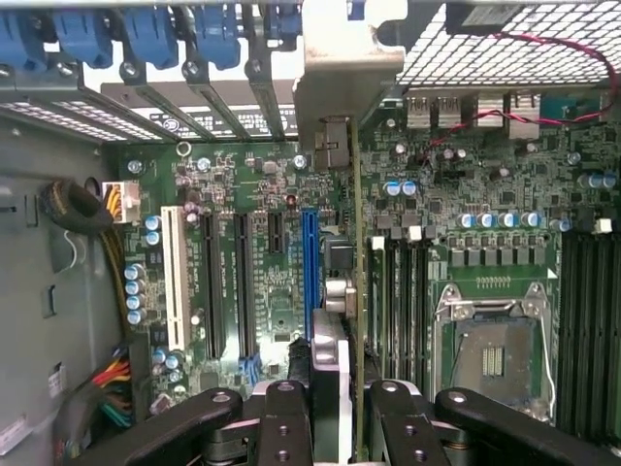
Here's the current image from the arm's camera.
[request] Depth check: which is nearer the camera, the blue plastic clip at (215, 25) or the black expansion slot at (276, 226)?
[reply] the blue plastic clip
